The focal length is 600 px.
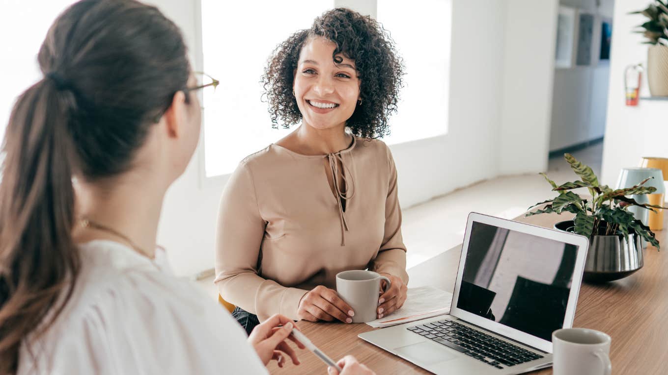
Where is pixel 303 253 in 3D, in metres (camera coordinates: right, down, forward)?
(-0.08, 0.17, 1.54)

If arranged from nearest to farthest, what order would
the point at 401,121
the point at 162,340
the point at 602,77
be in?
1. the point at 162,340
2. the point at 401,121
3. the point at 602,77

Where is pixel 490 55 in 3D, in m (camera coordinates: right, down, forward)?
(1.83, -1.55, 7.04)

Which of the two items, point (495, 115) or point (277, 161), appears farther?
point (495, 115)

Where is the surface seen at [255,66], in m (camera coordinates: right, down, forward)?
(-0.53, -0.81, 4.05)

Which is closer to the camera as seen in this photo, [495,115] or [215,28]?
[215,28]

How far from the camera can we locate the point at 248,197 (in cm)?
152

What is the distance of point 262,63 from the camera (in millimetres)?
4113

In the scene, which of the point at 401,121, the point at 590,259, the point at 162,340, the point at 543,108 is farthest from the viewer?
the point at 543,108

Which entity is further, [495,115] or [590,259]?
[495,115]

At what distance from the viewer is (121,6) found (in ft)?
2.36

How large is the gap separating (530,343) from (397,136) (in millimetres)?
4696

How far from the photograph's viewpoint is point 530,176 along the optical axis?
23.9ft

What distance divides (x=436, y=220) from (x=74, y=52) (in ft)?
15.4

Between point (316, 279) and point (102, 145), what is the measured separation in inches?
37.3

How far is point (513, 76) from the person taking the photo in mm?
7422

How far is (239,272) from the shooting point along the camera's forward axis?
151cm

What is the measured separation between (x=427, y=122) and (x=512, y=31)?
207 centimetres

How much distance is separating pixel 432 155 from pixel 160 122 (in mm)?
5498

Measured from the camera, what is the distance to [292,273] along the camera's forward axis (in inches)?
61.1

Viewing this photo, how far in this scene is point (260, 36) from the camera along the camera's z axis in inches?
160

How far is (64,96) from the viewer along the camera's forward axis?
67cm

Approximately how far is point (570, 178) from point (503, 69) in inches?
62.7
